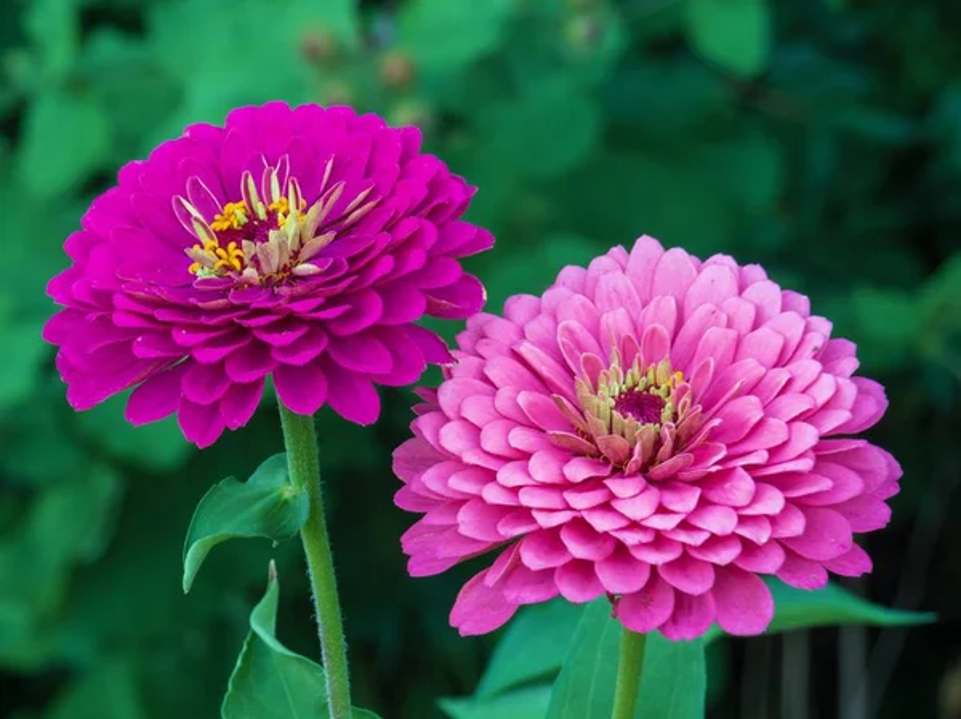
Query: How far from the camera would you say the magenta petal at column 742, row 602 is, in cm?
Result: 33.4 cm from the camera.
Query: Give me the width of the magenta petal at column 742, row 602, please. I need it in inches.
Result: About 0.5 in across.
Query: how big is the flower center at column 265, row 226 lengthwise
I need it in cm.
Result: 3.3 cm, roughly.
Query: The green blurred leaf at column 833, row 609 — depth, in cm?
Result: 44.6 cm from the camera.
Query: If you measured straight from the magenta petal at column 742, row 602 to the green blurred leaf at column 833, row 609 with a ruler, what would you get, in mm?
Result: Somewhere around 118 mm.
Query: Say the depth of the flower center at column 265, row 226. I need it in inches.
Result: It's roughly 15.3 in from the lens.
